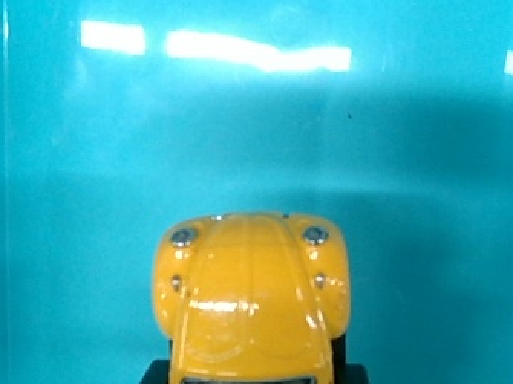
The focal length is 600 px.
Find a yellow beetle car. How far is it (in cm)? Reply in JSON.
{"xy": [250, 285], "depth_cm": 13.3}
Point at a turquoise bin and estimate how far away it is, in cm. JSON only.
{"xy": [478, 42], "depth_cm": 22.3}
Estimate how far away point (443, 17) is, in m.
0.223
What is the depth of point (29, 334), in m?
0.254
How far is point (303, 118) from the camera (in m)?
0.233
